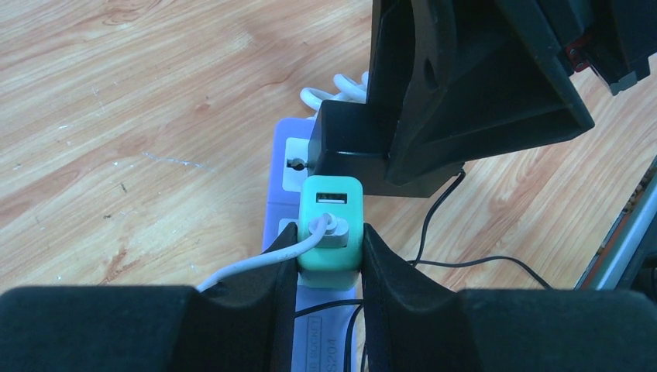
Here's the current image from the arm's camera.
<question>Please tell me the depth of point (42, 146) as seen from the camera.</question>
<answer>Somewhere near 0.196 metres.</answer>
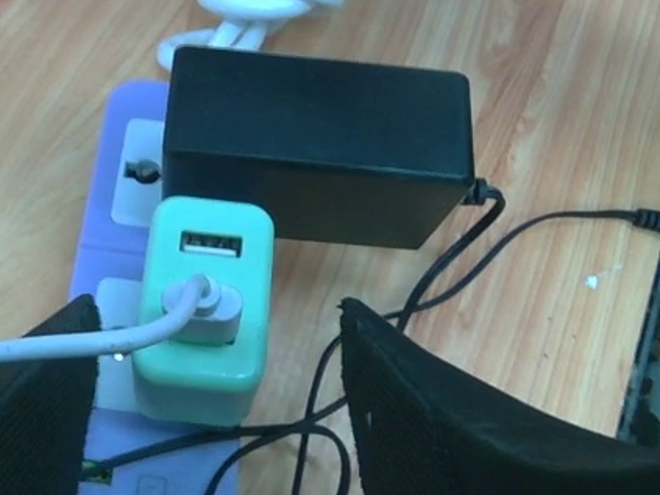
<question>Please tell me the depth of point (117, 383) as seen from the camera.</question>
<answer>Somewhere near 0.162 metres.</answer>
